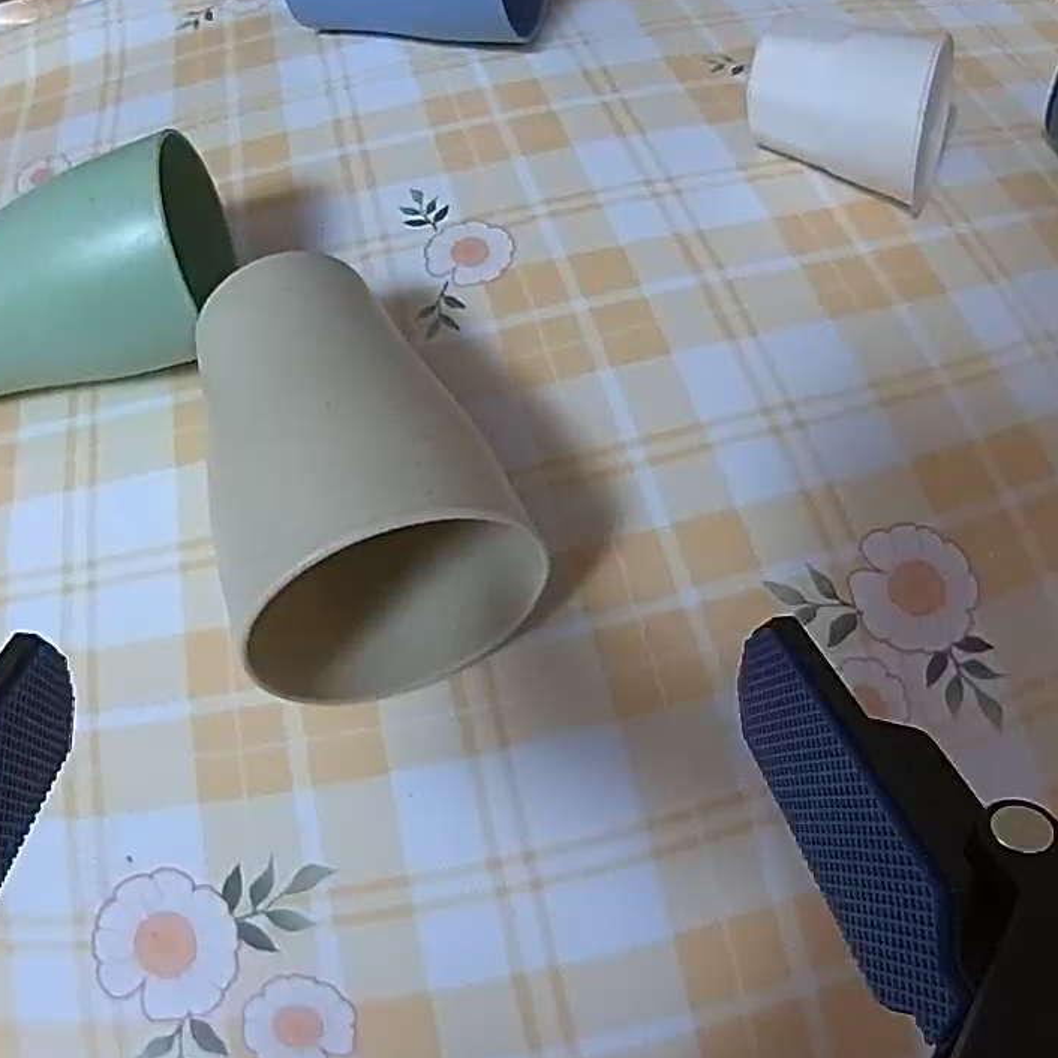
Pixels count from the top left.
Q1. If the white cup at pixel column 848, row 99 started tipping sideways toward the green cup at pixel column 92, row 276, which side of the white cup at pixel column 848, row 99, left or right as the camera sees it, would need a brace?
A1. left

Q2. In image coordinates where x increases rightward, what sign, positive or negative, does the horizontal displacement from the beige cup at pixel column 357, row 498 to the green cup at pixel column 92, row 276 have?
A2. negative

Q3. Would a robot be mistaken if it reported that the beige cup at pixel column 357, row 498 appears left of the white cup at pixel column 848, row 99 in the camera image?
A3. no

Q4. Suppose a radar at the camera lens pinged once. Would the echo off the white cup at pixel column 848, row 99 arrive before the echo off the beige cup at pixel column 357, row 498?
A4. no

Q5. If paint floods the photo upward from the bottom, does the white cup at pixel column 848, row 99 stay clear of it longer than the beige cup at pixel column 357, row 498?
A5. yes

